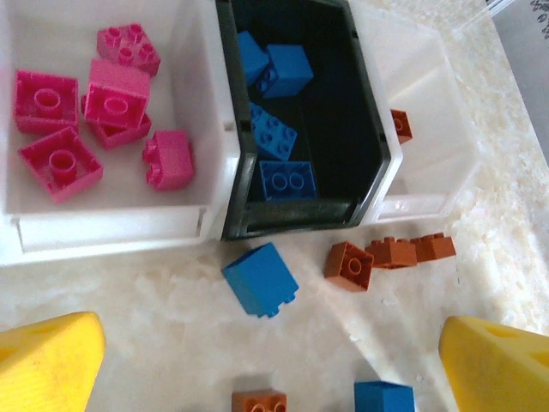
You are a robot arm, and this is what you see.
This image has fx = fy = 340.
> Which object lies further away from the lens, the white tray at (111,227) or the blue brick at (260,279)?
The blue brick.
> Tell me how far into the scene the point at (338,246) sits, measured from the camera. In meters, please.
0.283 m.
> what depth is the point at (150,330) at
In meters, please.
0.213 m.
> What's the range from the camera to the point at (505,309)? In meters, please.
0.394 m.
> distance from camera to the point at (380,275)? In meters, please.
0.316 m.
